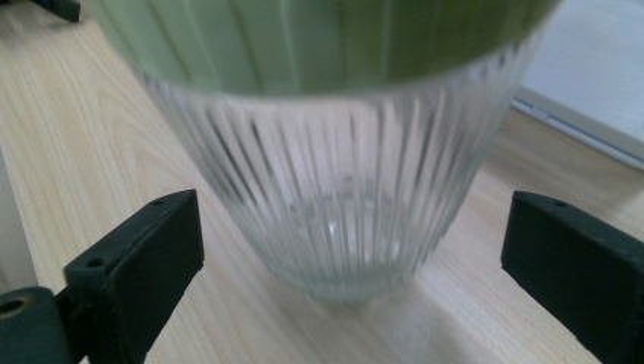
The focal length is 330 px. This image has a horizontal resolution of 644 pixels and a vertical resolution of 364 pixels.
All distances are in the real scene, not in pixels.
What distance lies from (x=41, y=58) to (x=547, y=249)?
385 mm

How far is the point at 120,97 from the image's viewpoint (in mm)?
243

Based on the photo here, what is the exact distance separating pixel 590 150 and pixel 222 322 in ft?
0.665

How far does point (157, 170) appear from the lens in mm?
198

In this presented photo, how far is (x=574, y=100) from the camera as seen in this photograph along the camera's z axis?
173 millimetres

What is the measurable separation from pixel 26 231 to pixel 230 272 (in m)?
0.123

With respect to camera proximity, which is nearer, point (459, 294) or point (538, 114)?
point (459, 294)

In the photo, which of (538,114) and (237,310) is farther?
(538,114)

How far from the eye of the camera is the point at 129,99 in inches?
9.46

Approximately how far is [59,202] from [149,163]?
5.3 cm

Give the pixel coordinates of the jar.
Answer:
(334, 188)

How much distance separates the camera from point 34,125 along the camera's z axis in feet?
0.768

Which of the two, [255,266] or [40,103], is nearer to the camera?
[255,266]

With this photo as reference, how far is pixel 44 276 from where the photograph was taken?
0.163 metres

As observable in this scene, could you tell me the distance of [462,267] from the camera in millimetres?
146

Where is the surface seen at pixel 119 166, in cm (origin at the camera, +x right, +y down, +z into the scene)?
(-12.5, -1.0, 20.3)

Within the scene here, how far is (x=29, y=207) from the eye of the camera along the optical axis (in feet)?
0.624

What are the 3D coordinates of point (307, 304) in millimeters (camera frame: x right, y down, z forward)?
(-6, 54, 144)
